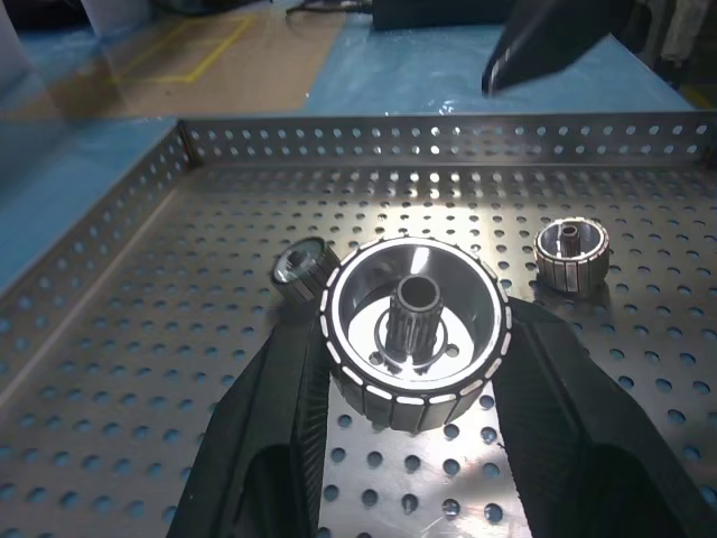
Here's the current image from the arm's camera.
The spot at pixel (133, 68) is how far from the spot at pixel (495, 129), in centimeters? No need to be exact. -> Straight line: 53cm.
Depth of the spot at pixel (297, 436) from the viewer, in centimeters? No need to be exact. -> 6cm, roughly.
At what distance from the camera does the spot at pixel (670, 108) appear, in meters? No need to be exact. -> I'd say 0.35m.
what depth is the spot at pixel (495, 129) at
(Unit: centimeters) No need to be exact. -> Depth: 32cm.
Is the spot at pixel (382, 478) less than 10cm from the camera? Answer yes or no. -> no
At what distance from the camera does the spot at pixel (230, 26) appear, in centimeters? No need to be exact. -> It's about 74cm away.
